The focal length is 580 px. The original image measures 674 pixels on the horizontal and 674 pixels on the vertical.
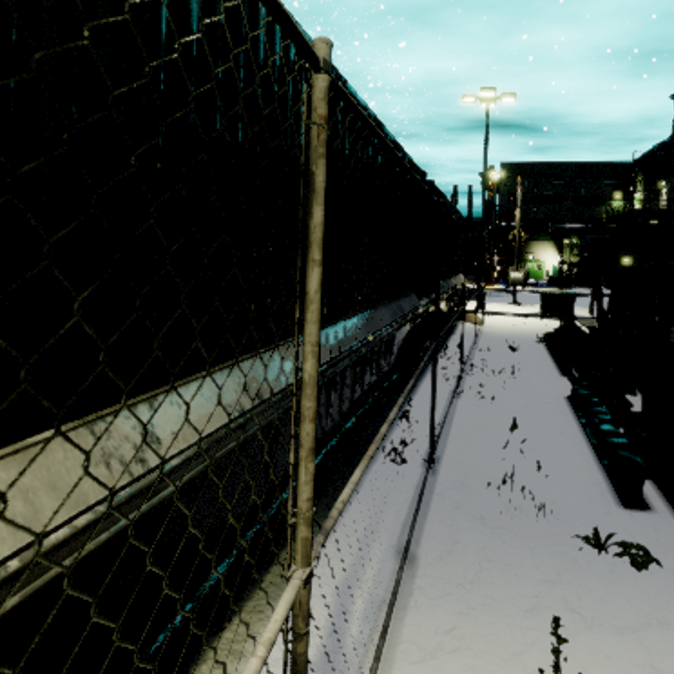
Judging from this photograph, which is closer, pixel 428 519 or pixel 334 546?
pixel 334 546

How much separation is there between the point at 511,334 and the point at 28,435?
1870cm

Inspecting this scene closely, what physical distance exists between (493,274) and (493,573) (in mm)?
44113

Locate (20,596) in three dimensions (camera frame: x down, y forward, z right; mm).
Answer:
(736, 1833, -905)

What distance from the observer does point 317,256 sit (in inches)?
70.7

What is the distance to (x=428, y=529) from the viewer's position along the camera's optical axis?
5565mm

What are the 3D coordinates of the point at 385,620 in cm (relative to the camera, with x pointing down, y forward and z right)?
(183, 404, 33)

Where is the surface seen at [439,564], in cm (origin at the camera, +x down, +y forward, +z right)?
(184, 498, 85)

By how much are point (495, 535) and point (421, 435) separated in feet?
8.30

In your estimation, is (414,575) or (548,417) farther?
(548,417)

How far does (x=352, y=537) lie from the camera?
16.6ft

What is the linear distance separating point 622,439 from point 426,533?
10.4 feet

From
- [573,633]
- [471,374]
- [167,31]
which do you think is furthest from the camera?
[471,374]

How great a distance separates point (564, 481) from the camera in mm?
6789

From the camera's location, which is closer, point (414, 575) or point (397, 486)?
point (414, 575)

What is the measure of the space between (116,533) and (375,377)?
545 cm

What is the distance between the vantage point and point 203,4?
9.54 ft

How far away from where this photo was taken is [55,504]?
2.01 meters

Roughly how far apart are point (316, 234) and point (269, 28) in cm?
262

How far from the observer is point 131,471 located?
7.75 feet

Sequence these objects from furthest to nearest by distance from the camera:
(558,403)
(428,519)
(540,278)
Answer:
(540,278) → (558,403) → (428,519)

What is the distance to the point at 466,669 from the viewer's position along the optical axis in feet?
12.5

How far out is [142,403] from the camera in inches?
103
